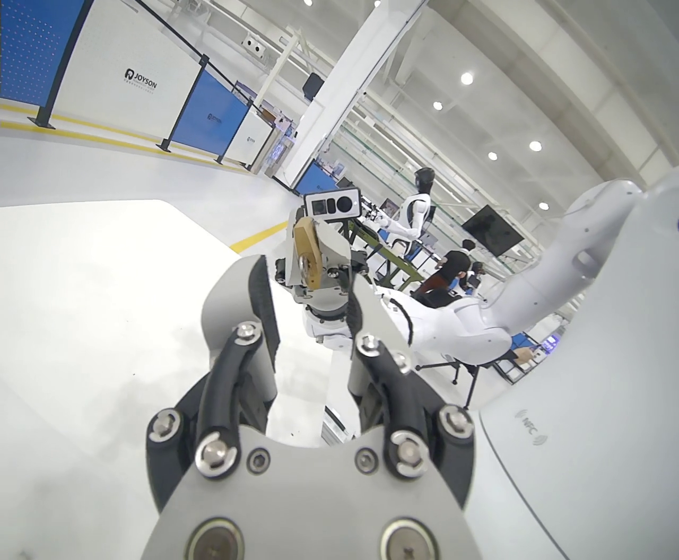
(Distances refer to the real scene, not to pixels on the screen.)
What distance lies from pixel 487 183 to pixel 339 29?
5432mm

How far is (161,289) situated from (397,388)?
45.5 centimetres

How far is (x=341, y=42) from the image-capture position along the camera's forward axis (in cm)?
605.6

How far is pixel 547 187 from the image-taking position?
20.008ft

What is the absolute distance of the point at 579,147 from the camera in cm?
515.0

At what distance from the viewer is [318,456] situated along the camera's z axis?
72 mm

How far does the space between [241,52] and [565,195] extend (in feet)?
29.610

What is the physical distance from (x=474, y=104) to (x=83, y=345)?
7894 millimetres

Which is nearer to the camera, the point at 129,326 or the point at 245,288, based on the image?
the point at 245,288

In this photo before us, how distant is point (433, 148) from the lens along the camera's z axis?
21.109ft

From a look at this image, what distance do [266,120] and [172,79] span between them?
341.7 cm

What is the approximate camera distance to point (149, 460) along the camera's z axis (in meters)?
0.077

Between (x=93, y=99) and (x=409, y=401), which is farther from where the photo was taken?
(x=93, y=99)

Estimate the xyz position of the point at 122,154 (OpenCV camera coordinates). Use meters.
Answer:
(-1.939, -1.254, 2.360)

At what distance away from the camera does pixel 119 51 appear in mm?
2001

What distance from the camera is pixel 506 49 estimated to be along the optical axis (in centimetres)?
465.0

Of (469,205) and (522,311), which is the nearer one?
(522,311)

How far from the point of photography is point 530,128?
5.353m

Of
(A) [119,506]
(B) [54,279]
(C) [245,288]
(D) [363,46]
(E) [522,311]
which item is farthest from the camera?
(D) [363,46]

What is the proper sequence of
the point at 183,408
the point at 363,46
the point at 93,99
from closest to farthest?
the point at 183,408
the point at 93,99
the point at 363,46

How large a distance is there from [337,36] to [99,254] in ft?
27.499

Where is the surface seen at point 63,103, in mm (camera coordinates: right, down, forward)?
(-2212, -1546, 1932)

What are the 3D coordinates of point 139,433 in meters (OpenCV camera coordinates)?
(-0.191, 0.158, 0.254)
